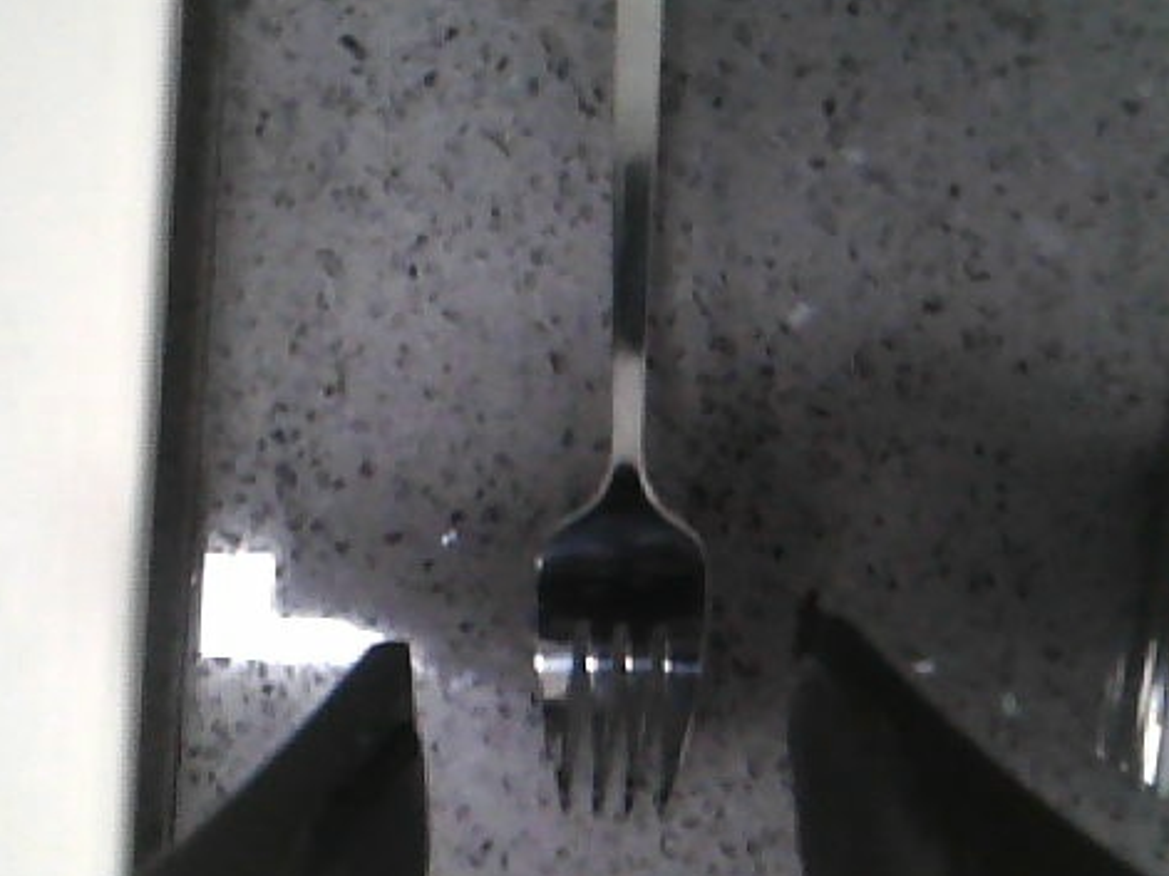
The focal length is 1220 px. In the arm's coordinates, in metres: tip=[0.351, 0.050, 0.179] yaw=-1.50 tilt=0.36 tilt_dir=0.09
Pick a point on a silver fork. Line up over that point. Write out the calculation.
Silver fork: pixel (619, 661)
Going straight down, the gripper lands at: (616, 615)
Gap right in the picture ≈ 0.001 m
Gap up in the picture ≈ -0.006 m
Picture right, in the arm's axes = (cos(yaw), sin(yaw)) = (cos(-1.50), sin(-1.50)) = (0.071, -0.997)
Picture up, in the arm's axes = (-sin(yaw), cos(yaw)) = (0.997, 0.071)
Move = gap right × picture right + gap up × picture up = 0.001 × (0.071, -0.997) + (-0.006) × (0.997, 0.071) = (-0.006, -0.001) m
Goal = tip + move = (0.351, 0.050) + (-0.006, -0.001) = (0.345, 0.049) m
Distance to move = √((-0.006)² + (-0.001)²) = 0.006 m
Lined up already (within 0.02 m)? 0.006 < 0.02, so yes
